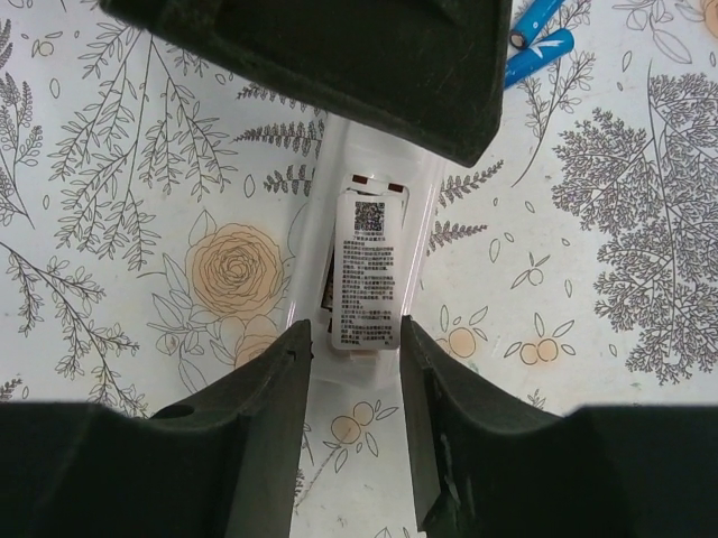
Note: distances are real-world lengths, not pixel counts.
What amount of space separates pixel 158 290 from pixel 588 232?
7.15 inches

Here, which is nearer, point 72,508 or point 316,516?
point 72,508

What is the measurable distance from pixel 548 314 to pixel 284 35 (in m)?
0.160

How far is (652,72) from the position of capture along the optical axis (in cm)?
18.5

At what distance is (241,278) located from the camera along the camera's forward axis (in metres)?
0.183

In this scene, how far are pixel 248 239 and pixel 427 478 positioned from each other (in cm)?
12.6

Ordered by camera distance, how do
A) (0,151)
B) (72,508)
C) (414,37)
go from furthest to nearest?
(0,151), (414,37), (72,508)

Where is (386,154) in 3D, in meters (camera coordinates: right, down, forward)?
(0.010, -0.044, 0.162)

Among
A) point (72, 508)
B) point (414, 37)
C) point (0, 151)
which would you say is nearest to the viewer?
point (72, 508)

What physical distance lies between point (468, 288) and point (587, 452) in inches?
6.06

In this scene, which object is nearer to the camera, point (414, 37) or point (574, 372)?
point (414, 37)

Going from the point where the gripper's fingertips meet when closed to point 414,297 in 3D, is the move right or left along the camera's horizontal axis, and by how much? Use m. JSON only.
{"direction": "right", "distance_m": 0.024}

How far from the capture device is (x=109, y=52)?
18.1 cm

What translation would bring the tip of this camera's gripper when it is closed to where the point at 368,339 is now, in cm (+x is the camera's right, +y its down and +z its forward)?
(0.5, 0.3, 0.3)

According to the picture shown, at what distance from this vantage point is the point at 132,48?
0.593ft

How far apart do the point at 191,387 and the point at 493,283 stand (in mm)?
133

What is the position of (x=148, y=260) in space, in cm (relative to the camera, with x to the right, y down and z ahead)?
(-8.7, -0.6, 18.2)

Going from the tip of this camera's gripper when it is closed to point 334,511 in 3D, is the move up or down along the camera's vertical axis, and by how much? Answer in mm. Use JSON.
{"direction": "down", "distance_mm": 81}

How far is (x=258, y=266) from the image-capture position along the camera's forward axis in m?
0.183

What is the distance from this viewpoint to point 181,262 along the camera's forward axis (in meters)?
0.182

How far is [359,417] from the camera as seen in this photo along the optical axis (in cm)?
18.4

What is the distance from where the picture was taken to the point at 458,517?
2.72 inches

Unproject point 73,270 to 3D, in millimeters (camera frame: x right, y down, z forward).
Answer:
(-119, -1, 181)

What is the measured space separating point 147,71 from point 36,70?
0.149ft

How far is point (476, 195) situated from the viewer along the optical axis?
18.4cm

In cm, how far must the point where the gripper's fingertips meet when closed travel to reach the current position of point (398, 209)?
4.7

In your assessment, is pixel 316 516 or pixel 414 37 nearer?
pixel 414 37
